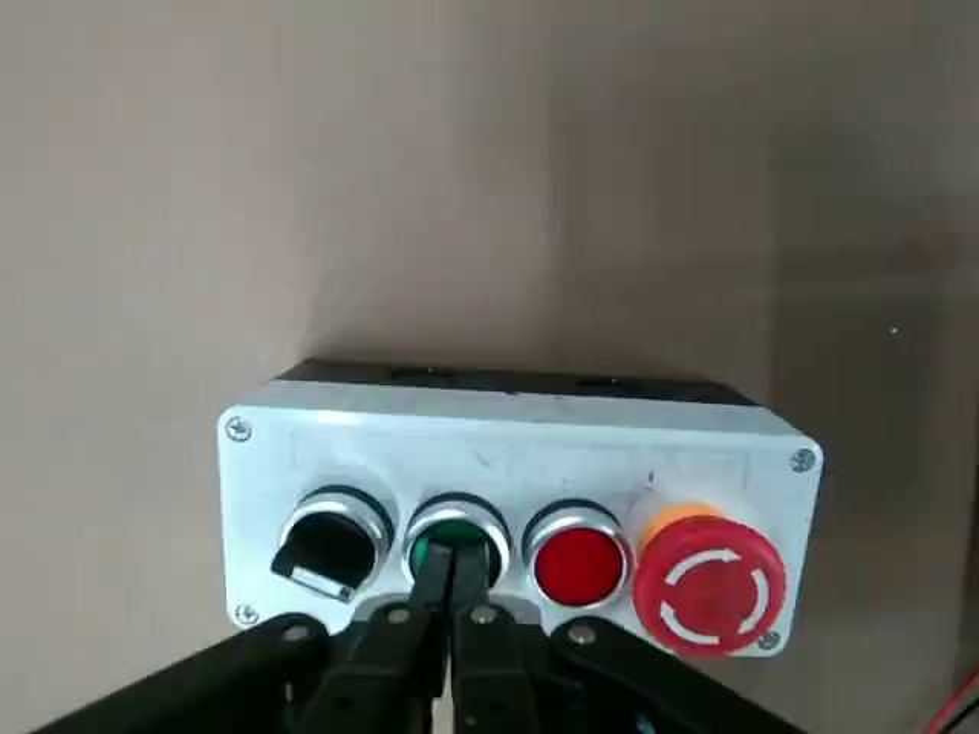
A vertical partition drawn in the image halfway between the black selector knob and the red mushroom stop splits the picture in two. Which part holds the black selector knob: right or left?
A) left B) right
A)
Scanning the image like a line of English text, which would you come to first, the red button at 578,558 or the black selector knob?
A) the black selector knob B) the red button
A)
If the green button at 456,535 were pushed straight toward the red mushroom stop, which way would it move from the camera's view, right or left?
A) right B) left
A)
